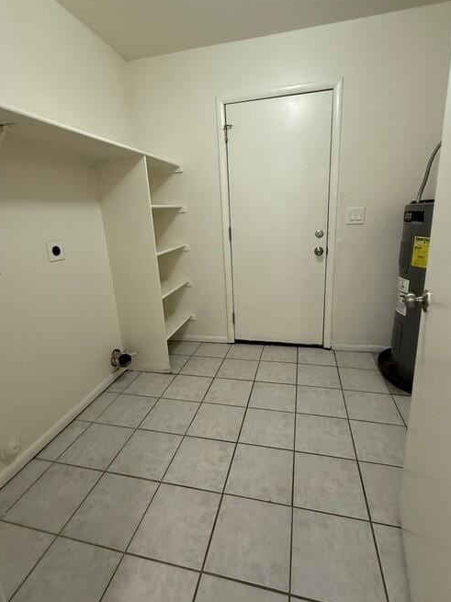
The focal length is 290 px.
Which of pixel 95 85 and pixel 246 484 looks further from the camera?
pixel 95 85

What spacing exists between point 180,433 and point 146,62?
274 cm

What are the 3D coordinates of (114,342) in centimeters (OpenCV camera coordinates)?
(-87, 32, 227)

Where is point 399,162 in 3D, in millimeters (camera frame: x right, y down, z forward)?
(1252, -1004, 2043)

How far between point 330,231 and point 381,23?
4.47 feet

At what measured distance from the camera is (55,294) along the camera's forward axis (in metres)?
1.71

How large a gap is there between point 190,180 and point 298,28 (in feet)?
4.20

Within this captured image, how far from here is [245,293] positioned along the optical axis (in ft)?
8.56

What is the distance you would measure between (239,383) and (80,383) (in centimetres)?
108

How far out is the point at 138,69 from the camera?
2.26 meters

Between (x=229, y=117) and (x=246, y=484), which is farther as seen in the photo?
(x=229, y=117)

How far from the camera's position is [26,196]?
1497 millimetres

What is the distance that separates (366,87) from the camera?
1.95 meters

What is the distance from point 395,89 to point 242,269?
167 centimetres

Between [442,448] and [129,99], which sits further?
[129,99]

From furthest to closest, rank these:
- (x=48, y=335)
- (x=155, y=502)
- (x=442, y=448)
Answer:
(x=48, y=335) → (x=155, y=502) → (x=442, y=448)

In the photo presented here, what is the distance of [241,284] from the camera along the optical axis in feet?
8.50

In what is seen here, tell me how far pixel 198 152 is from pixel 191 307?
1.36 metres

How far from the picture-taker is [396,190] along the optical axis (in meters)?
2.10

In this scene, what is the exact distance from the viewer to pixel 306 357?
8.06 feet

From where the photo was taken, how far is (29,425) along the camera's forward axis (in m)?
1.57

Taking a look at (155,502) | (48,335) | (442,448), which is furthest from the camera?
(48,335)

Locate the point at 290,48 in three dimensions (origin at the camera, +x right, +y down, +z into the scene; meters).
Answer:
(0.47, -1.80, 1.99)
